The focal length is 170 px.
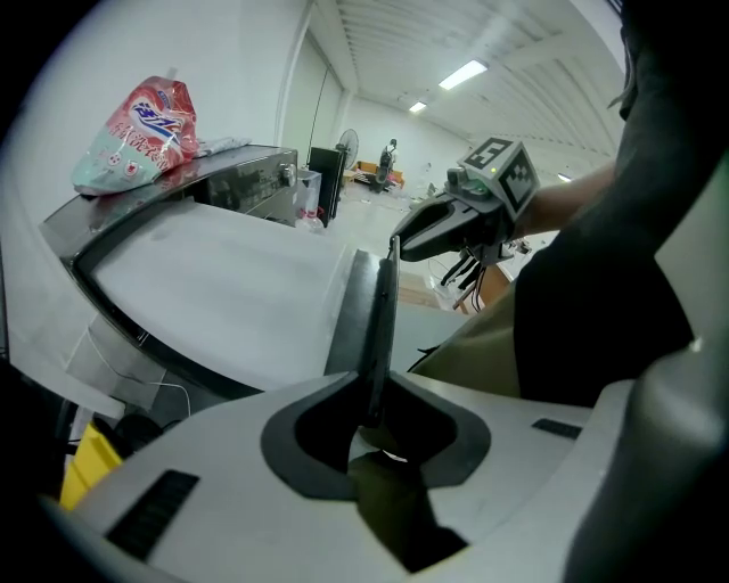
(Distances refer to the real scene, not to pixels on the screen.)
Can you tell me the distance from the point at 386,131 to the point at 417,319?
5.049m

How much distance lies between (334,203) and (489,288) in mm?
2221

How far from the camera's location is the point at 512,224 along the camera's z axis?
0.157 meters

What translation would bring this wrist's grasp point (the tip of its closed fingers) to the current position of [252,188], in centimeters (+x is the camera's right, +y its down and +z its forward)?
(-23.6, -25.6, 16.6)

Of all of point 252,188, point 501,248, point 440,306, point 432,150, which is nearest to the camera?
point 501,248

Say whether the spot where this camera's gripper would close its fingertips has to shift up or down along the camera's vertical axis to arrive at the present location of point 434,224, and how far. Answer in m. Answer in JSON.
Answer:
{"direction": "up", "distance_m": 0.130}

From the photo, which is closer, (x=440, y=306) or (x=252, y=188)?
(x=252, y=188)

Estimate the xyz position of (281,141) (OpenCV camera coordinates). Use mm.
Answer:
(-936, -1639, 1433)

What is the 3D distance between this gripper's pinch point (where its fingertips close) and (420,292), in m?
1.792

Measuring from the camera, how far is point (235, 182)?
0.225m

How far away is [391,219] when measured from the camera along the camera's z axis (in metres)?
3.329

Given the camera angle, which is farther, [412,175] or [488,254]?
[412,175]

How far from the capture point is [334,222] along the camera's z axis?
8.735 ft

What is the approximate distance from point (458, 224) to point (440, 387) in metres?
0.164

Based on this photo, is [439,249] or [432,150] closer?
[439,249]

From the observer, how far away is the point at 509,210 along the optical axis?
5.62 inches

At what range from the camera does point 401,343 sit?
1.043 metres

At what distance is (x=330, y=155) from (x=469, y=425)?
242.3cm

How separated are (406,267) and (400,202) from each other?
2.985 meters

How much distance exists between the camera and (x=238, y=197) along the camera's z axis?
0.810ft

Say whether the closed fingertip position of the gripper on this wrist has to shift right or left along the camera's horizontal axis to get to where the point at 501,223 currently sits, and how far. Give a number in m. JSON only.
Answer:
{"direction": "right", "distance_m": 0.144}

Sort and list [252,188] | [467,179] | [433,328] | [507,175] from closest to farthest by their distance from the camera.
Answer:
[507,175] → [467,179] → [252,188] → [433,328]

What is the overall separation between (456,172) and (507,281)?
1.533m

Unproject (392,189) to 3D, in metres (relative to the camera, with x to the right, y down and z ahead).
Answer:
(0.727, -2.810, 4.392)

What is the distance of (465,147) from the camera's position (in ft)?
12.126

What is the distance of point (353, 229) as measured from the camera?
8.747ft

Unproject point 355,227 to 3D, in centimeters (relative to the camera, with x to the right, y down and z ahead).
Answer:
(-17.4, -103.1, 273.4)
